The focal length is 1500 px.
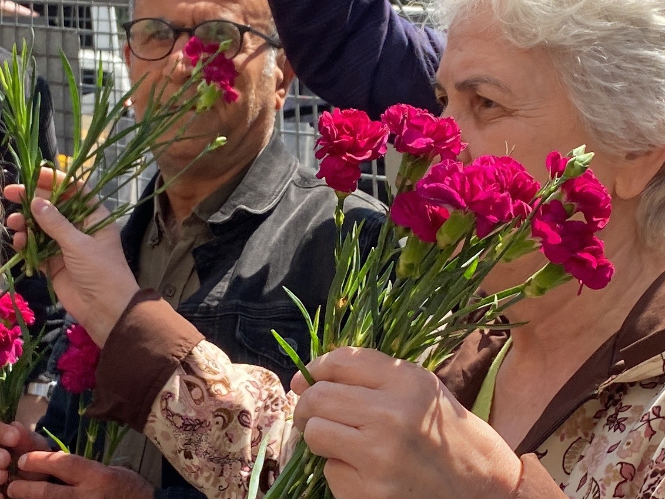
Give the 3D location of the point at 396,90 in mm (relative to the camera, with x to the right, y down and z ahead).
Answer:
(109, -277, 2652)

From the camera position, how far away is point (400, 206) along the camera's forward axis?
4.60ft

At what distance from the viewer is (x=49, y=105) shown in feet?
10.5

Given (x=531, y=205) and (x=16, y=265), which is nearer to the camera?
(x=531, y=205)

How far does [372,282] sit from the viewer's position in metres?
1.52

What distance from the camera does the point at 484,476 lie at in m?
1.37

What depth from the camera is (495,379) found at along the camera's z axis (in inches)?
74.4

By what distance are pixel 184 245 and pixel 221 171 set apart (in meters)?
0.15

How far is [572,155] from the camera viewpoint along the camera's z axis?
1.59 meters

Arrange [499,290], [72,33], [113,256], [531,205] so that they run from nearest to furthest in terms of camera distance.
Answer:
[531,205] < [499,290] < [113,256] < [72,33]

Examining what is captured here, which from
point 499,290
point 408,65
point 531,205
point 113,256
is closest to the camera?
point 531,205

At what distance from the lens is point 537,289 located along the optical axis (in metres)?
1.43

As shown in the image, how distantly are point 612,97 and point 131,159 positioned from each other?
823 millimetres

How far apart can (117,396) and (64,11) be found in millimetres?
2679

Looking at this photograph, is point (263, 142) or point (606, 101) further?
point (263, 142)

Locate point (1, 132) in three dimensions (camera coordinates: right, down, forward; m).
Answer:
(-0.75, -0.26, 3.34)

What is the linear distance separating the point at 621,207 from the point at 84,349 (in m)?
0.75

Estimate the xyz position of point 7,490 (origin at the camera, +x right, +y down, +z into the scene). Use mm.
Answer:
(-466, 347, 2127)

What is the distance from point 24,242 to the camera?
6.96 ft

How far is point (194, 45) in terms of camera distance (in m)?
2.60

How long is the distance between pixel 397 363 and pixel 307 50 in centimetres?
122

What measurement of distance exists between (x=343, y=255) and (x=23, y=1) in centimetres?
326

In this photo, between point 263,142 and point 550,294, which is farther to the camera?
point 263,142
